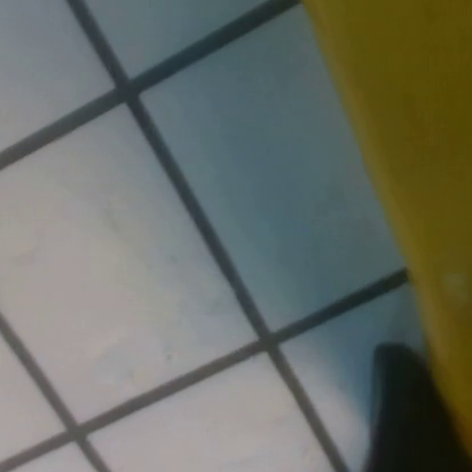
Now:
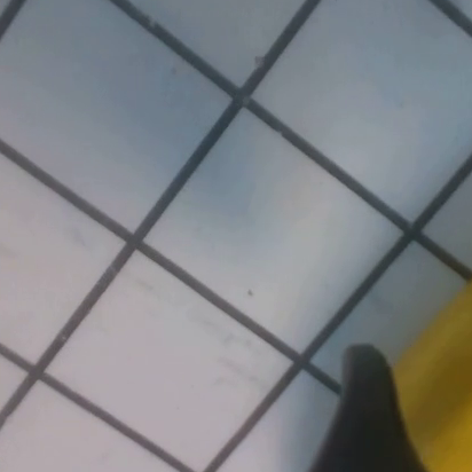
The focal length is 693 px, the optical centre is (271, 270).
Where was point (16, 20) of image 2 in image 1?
out of view
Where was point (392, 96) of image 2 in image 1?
out of view
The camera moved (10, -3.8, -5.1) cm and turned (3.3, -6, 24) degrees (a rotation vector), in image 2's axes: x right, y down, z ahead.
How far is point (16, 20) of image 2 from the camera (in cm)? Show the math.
Same point in image 1: out of view, so can't triangulate
Estimated depth ≈ 15.4 cm
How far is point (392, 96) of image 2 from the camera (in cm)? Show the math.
Same point in image 1: out of view, so can't triangulate
Estimated depth ≈ 16.1 cm
